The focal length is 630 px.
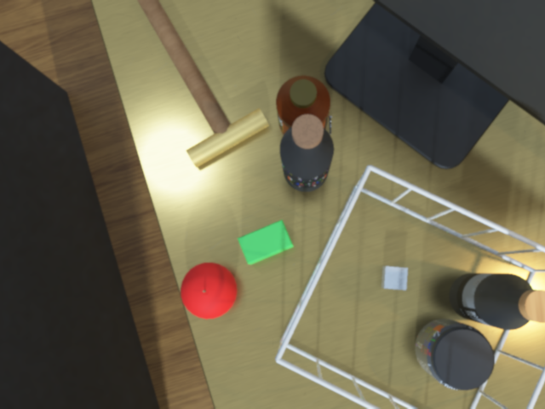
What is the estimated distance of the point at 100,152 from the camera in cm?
175.8

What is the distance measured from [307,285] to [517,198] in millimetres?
295

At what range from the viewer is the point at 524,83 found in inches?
25.44

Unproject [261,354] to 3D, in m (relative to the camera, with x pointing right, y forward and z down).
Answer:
(-0.014, 0.801, 0.191)

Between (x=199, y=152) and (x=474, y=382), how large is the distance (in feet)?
1.407

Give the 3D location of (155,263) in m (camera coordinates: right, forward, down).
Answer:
(-0.320, 1.717, 0.162)

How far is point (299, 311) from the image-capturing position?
0.645 metres

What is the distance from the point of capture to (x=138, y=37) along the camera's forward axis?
854 mm

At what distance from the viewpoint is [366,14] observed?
83.3 cm

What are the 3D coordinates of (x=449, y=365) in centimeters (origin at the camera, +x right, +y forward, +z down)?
(19.6, 69.2, 17.9)

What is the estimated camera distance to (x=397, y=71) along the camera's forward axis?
82.2 centimetres

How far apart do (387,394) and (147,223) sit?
1.082 metres

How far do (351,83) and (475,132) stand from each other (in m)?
0.173

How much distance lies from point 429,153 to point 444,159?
0.020m

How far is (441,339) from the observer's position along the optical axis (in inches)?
27.39

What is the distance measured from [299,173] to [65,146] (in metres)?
1.087

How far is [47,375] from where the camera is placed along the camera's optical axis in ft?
3.559

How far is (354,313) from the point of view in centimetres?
80.1
